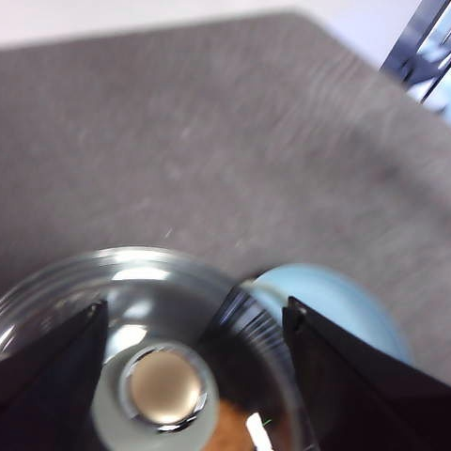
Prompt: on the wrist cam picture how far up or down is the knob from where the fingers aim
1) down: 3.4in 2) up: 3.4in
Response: 1

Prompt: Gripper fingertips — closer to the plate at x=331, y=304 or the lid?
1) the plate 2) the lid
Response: 2

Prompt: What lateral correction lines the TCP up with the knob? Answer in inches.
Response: left: 0.7in

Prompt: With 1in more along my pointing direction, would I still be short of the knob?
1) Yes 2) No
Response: 1

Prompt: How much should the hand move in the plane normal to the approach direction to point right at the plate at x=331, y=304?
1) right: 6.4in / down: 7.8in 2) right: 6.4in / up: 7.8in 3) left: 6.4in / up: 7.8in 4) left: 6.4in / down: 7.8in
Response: 1

